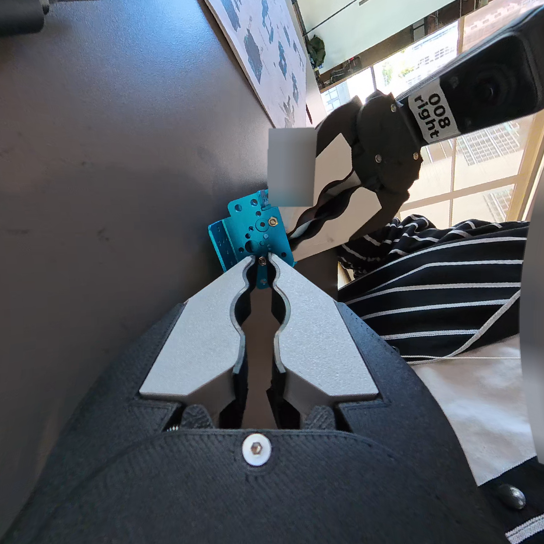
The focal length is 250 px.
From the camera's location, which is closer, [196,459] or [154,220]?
[196,459]

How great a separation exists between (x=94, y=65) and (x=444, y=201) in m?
4.947

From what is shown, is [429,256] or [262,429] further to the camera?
[429,256]

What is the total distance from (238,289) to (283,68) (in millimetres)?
351

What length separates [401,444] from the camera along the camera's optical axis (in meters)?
0.054

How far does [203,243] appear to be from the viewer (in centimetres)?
13.9

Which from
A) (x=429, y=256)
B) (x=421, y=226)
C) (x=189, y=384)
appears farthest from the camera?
(x=421, y=226)

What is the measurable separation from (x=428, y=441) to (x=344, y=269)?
43.4cm

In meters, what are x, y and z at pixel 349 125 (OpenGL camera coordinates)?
(0.054, 0.103, -0.179)

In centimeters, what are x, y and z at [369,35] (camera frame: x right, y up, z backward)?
(83.8, 205.8, -224.1)

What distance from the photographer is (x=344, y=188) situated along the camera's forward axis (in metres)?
0.196

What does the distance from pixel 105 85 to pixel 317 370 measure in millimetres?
139

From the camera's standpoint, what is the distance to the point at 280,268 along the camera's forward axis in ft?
0.384

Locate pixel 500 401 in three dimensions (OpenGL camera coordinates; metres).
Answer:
(0.197, -0.113, -0.216)

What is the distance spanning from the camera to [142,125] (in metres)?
0.116

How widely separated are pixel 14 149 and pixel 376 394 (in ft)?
0.414

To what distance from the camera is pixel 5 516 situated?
5.7cm

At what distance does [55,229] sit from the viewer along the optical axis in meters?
0.078

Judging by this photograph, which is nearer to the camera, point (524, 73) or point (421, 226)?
point (524, 73)

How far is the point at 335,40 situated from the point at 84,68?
3.085m

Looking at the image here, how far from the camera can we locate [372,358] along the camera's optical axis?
2.90 inches

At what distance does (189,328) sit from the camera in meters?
0.083

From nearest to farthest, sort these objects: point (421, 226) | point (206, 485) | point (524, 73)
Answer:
point (206, 485) < point (524, 73) < point (421, 226)
